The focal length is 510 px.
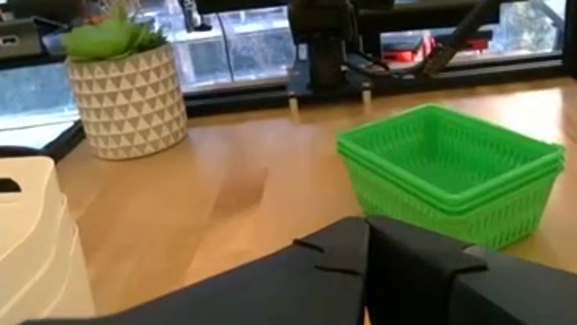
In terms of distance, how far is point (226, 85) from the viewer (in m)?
0.850

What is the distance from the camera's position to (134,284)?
1.349ft

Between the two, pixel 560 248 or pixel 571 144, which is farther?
pixel 571 144

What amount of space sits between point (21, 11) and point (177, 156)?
1983mm

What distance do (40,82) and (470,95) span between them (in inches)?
129.76

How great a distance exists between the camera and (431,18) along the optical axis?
1.105 meters

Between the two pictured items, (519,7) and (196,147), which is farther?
(519,7)

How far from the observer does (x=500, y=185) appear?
0.340 meters

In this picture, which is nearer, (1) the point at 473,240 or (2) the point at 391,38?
(1) the point at 473,240

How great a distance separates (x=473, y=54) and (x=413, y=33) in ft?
1.086

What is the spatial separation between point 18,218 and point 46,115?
343.7 cm

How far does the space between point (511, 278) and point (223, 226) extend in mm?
422

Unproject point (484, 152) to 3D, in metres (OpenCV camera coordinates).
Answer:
(0.168, -0.009, 0.426)

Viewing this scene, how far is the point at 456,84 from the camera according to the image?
74.6 centimetres

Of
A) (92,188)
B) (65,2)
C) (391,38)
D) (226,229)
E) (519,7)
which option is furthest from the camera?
(65,2)

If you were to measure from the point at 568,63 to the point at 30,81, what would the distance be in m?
3.404

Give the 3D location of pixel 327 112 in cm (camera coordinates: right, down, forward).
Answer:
(5.5, -6.9, 71.1)

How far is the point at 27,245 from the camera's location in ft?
0.915

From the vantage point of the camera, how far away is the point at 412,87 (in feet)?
2.462

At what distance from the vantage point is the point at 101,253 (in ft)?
1.506

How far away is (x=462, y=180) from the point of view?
45.3 centimetres

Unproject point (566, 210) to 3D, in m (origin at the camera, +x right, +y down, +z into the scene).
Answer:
(0.234, 0.040, 0.414)

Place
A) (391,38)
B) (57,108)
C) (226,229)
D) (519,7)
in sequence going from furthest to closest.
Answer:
(57,108) > (391,38) > (519,7) > (226,229)
